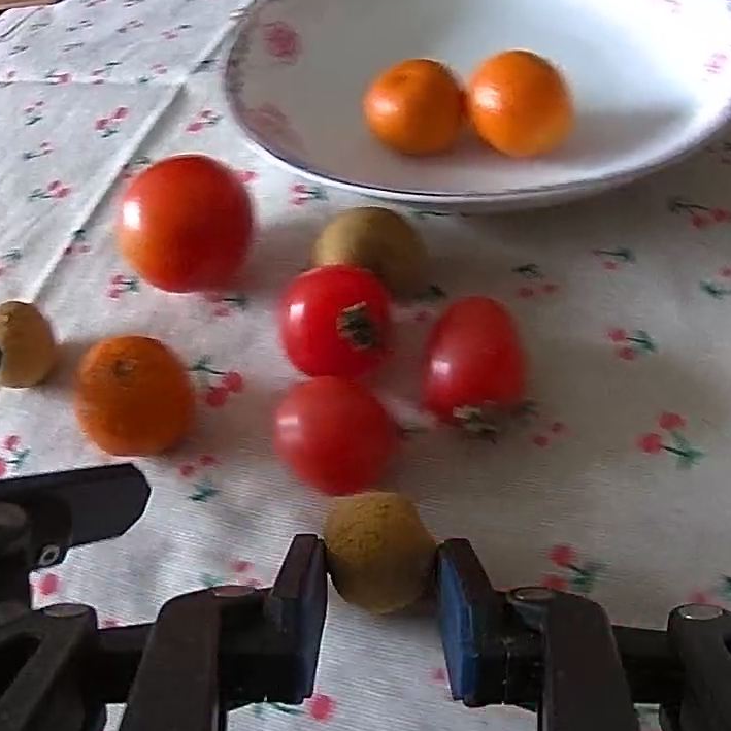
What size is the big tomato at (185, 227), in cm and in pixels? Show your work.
Physical size ≈ 4.0 cm
Edges: (185, 156), (185, 291)
Apparent size = 291 - 156 = 135 px
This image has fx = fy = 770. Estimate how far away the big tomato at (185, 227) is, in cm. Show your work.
Depth = focal length × physical size / apparent size = 770 × 4.0 / 135 = 22.8 cm
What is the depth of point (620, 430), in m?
0.186
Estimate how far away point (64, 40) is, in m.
0.357
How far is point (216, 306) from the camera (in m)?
0.232
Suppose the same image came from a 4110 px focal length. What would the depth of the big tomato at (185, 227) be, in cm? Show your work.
Depth = focal length × physical size / apparent size = 4110 × 4.0 / 135 = 121.8 cm
